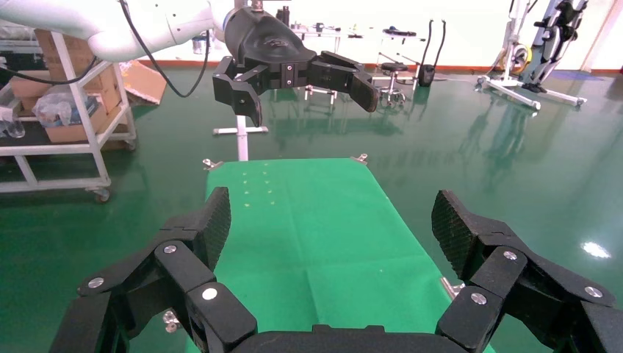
Which is closer: point (x=72, y=118), point (x=170, y=110)?
A: point (x=170, y=110)
B: point (x=72, y=118)
Answer: B
Estimate the distance from the camera to point (x=200, y=143).
A: 26.1 feet
B: 6.2 feet
C: 12.7 feet
Answer: B
What is the depth value of point (x=156, y=145)?
A: 3.0 feet
B: 6.1 feet
Answer: B
How far is point (x=70, y=251) from where the picture was taken?
A: 3.9 feet
B: 6.5 feet
C: 2.3 feet
Answer: A
Tell me the distance from the camera to point (x=81, y=96).
A: 1.9 feet
B: 4.2 feet
C: 9.1 feet
D: 0.9 feet
Answer: B
What distance is point (x=526, y=301) from the camera at?
A: 0.1 feet
B: 0.3 feet
Answer: B
